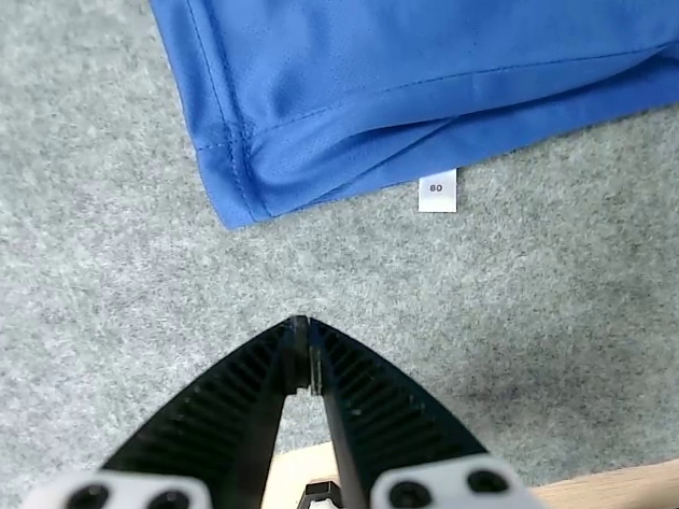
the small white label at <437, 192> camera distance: 191 millimeters.
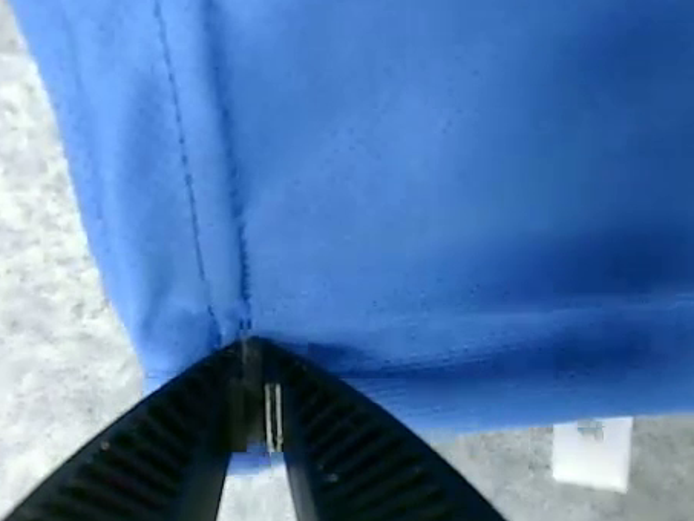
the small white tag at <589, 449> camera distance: 147 millimeters.
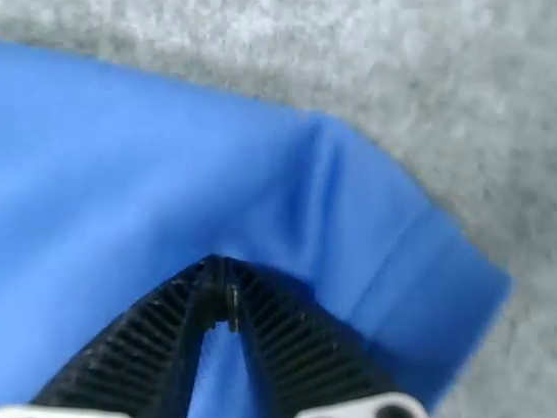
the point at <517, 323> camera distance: 144 millimeters.
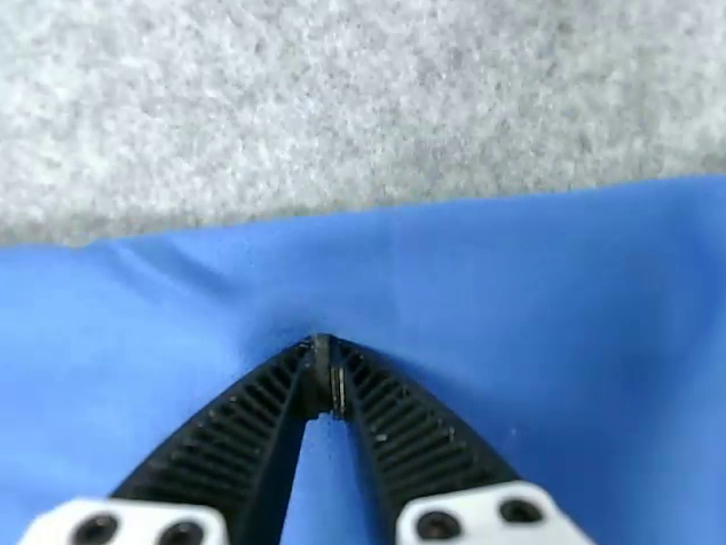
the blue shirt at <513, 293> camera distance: 125 millimeters.
